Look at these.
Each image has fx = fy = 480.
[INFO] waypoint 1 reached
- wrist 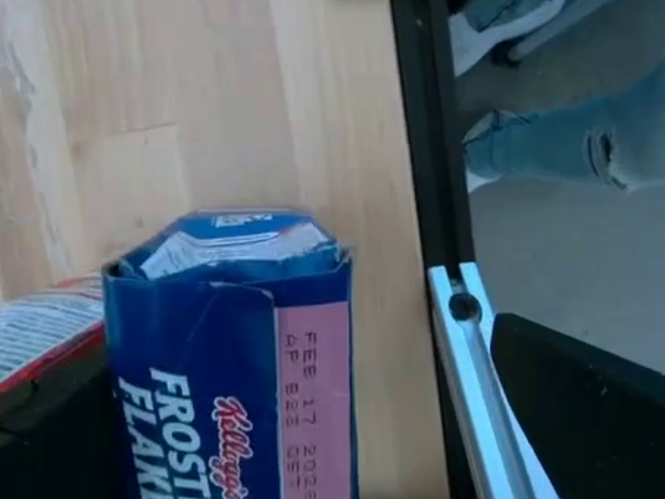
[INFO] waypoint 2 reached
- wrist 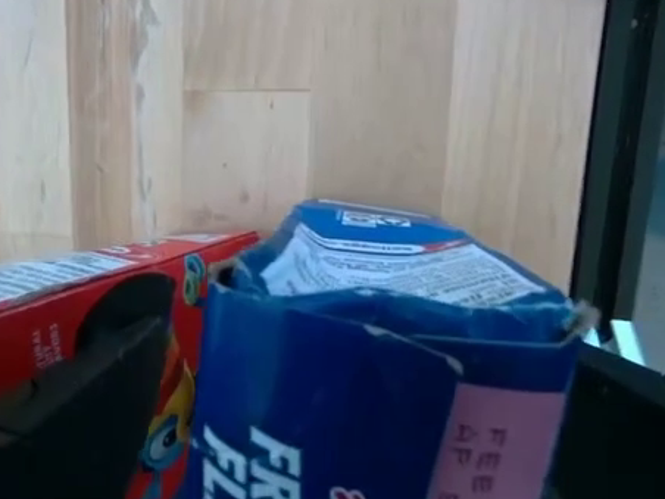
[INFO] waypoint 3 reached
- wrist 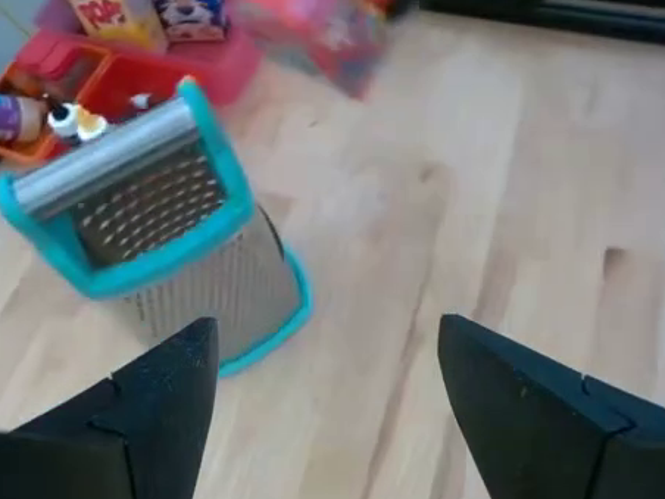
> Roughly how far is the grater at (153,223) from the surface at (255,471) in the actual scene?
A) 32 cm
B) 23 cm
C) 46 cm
B) 23 cm
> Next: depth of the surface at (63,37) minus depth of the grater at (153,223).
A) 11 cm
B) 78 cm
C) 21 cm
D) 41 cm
C) 21 cm
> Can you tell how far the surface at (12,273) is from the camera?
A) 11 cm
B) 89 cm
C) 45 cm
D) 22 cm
C) 45 cm
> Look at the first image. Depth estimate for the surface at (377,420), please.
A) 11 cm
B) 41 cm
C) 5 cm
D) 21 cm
D) 21 cm
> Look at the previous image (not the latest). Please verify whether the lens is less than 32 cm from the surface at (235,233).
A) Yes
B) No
A) Yes
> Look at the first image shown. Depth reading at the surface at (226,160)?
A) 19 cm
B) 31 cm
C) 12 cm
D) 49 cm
A) 19 cm
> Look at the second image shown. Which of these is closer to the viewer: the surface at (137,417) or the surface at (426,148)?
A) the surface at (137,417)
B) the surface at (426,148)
A) the surface at (137,417)
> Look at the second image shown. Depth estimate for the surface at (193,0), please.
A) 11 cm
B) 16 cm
B) 16 cm
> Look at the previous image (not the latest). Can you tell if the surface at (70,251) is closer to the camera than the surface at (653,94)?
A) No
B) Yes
A) No
